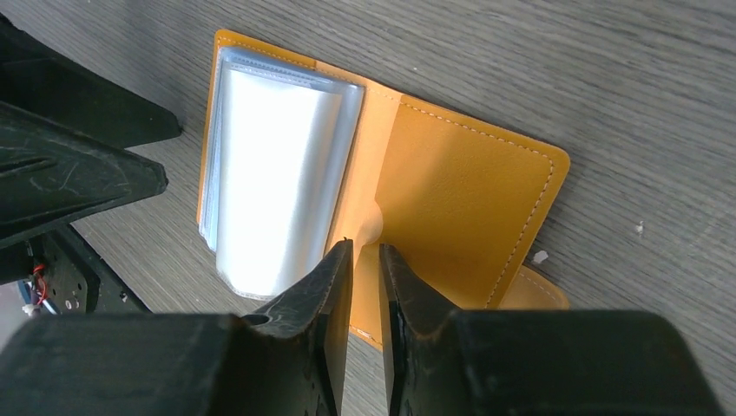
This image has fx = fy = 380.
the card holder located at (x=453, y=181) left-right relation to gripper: Right
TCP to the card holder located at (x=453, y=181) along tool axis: 8 millimetres
